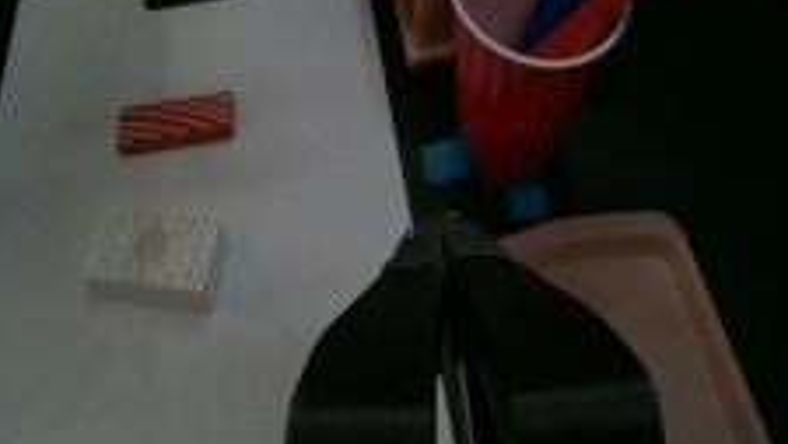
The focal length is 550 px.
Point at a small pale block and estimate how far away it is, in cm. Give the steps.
Position in the image: (138, 256)
Edges: (93, 251), (222, 264)
Apparent size = √((222 − 93)² + (264 − 251)²) = 130 px
Actual size ≈ 8.4 cm
Depth = focal length × actual size ÷ apparent size = 550 × 8.4 ÷ 130 = 35.5 cm
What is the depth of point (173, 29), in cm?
44.9
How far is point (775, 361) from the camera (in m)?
0.322
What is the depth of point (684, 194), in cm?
37.8
